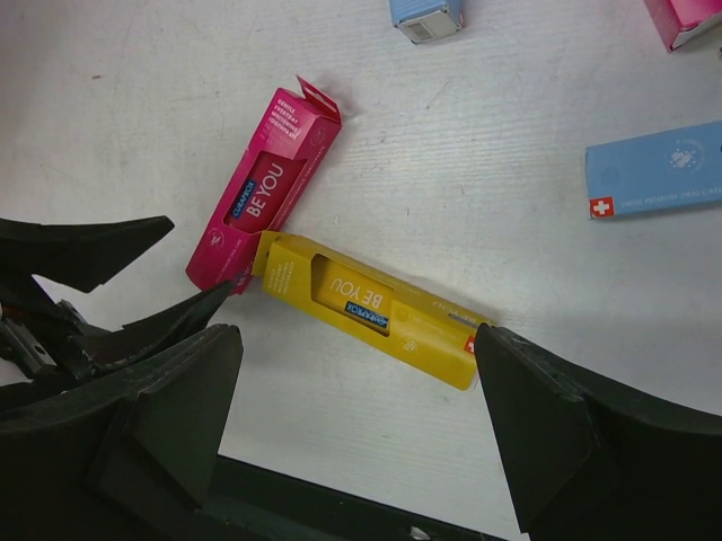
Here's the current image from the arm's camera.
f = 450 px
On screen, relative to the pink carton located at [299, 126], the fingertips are lower.
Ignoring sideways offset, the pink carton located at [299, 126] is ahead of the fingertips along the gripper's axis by 7 inches.
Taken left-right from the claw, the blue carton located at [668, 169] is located 6 inches right.
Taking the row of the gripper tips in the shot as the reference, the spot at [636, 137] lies above it.
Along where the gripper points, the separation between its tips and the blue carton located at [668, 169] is 3 inches.
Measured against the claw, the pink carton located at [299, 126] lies left.
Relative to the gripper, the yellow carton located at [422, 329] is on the right.
